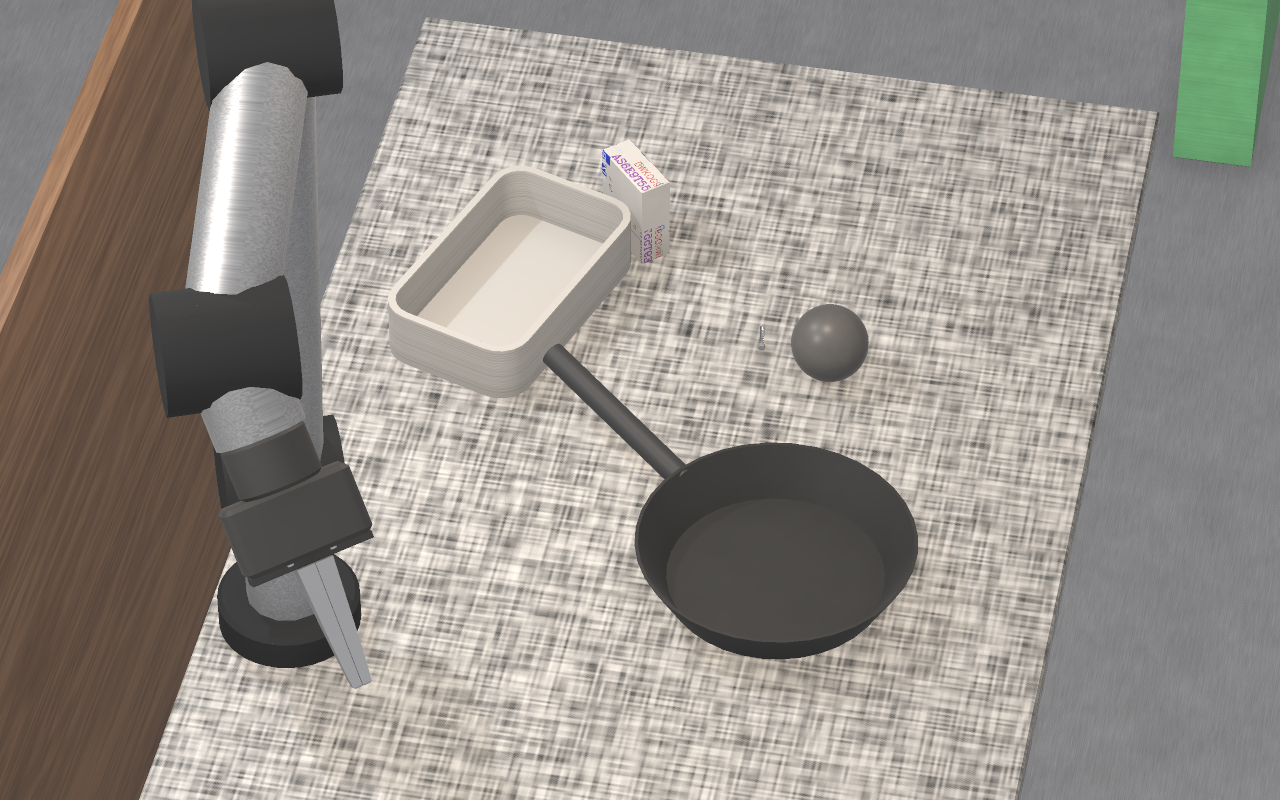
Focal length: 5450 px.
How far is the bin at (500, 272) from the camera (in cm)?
505.8
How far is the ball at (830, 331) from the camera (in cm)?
474.2
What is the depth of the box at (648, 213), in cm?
499.6
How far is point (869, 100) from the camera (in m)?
5.089
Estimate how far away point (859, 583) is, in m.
4.621
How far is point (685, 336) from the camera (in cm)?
485.2
